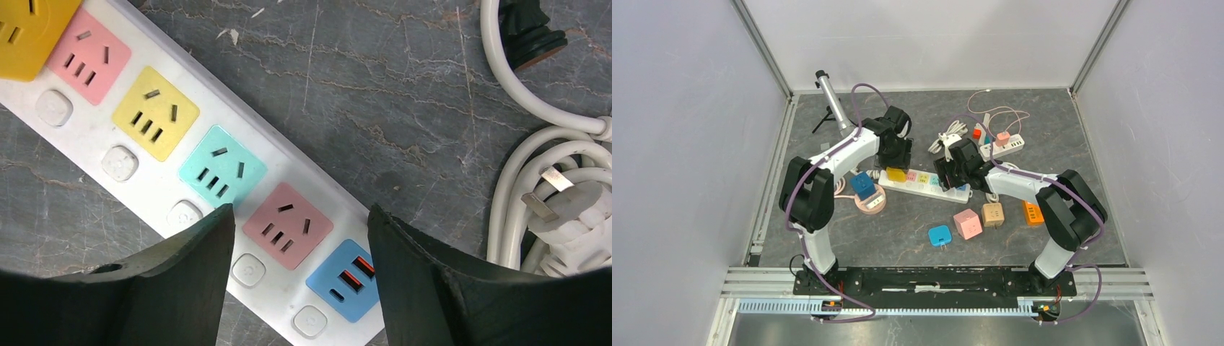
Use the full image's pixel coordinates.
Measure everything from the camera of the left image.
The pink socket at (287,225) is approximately 3 cm in width.
